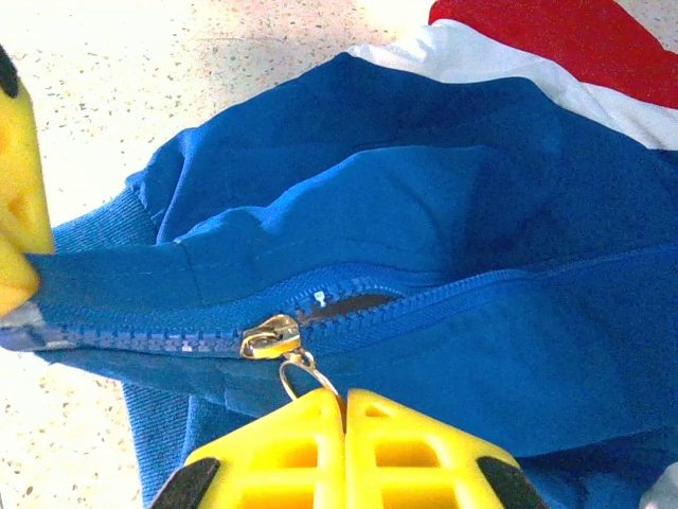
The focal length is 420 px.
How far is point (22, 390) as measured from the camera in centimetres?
19.9

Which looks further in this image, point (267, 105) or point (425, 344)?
point (267, 105)

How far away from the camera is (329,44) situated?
29.4 centimetres

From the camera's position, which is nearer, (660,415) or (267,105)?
(660,415)

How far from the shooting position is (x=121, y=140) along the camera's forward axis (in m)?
0.252

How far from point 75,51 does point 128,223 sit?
0.163 metres

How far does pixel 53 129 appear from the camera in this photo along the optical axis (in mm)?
250

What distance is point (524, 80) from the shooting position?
24.2 cm

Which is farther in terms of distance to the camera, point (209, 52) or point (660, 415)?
point (209, 52)

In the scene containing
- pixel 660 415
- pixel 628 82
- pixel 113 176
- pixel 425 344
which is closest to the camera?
pixel 425 344

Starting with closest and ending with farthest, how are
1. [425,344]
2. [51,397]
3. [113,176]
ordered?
[425,344], [51,397], [113,176]

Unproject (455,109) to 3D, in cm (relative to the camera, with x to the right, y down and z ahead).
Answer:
(6.6, -8.6, 23.7)

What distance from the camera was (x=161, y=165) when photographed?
20.0cm

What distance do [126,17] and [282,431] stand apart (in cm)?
32.3

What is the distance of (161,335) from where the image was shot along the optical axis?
8.9cm

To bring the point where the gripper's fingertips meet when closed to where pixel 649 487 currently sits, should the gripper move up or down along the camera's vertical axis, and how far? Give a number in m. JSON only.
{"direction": "down", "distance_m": 0.063}

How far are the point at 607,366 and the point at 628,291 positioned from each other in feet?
0.150

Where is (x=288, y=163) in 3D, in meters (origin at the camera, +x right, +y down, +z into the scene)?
(-0.027, -0.049, 0.213)

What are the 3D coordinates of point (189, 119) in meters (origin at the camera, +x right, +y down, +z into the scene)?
(-0.096, -0.088, 0.262)

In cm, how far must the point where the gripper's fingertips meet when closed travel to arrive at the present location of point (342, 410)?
1.4

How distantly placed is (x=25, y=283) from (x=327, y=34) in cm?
28.2

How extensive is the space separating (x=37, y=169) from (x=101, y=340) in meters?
0.037

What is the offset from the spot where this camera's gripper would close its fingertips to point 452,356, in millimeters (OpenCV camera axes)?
(41, 2, 63)

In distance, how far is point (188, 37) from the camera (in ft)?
0.933

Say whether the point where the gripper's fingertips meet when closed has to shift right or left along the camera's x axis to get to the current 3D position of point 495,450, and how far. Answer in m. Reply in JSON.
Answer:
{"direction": "right", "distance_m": 0.023}

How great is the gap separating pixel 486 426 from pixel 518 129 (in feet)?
0.534

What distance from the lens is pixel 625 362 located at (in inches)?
7.06
